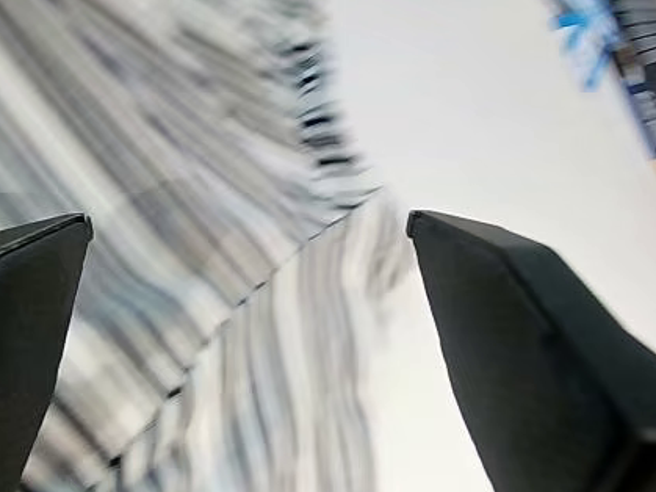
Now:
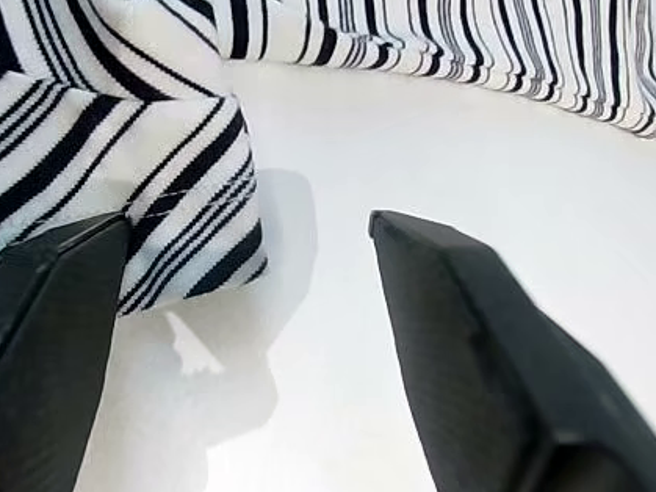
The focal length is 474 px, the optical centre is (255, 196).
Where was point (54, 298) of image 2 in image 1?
on the gripper
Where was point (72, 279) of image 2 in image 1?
on the gripper
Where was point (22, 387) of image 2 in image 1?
on the gripper
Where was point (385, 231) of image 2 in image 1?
on the gripper
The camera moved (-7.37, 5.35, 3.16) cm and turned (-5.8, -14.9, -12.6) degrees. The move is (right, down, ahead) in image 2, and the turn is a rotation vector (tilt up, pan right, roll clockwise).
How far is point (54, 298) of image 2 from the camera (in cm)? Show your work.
In image 1: it moves with the camera, so can't triangulate
Estimated depth ≈ 6.7 cm
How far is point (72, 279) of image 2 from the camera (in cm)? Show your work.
In image 1: it moves with the camera, so can't triangulate
Estimated depth ≈ 7.2 cm
